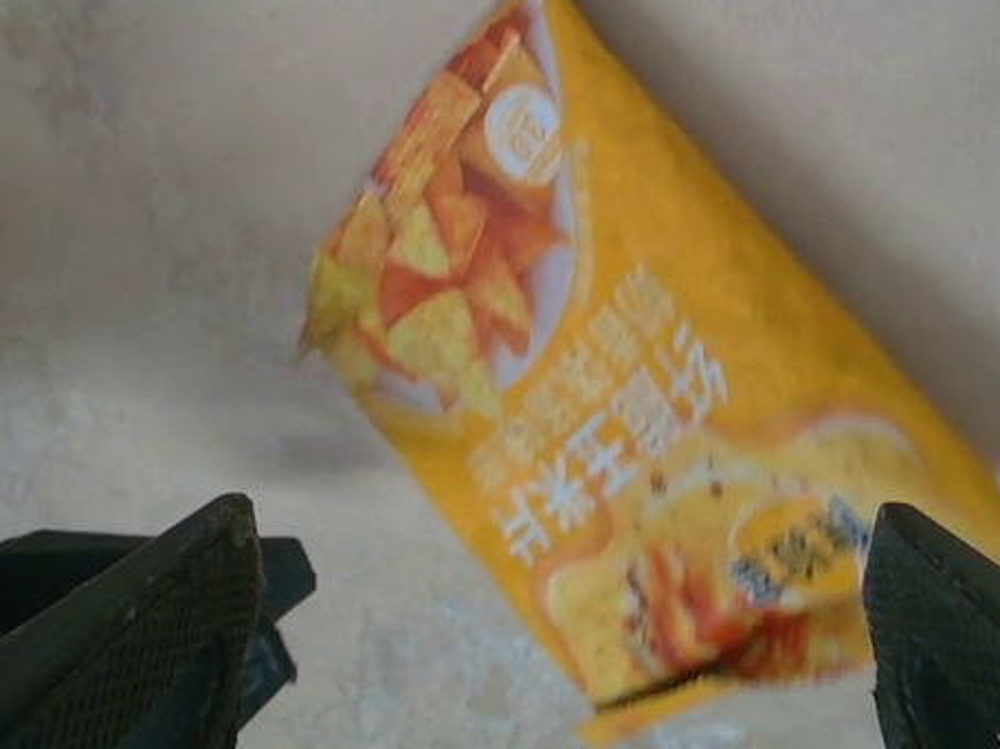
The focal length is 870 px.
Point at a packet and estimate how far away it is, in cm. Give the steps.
Pixel: (634, 405)
Edges: (387, 148), (844, 670)
Apparent size = √((844 − 387)² + (670 − 148)²) = 694 px
Real size ≈ 14.4 cm
Depth = focal length × real size ÷ apparent size = 870 × 14.4 ÷ 694 = 18.1 cm
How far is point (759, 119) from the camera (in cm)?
16.6
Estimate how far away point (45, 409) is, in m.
0.389
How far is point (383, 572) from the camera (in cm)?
27.6
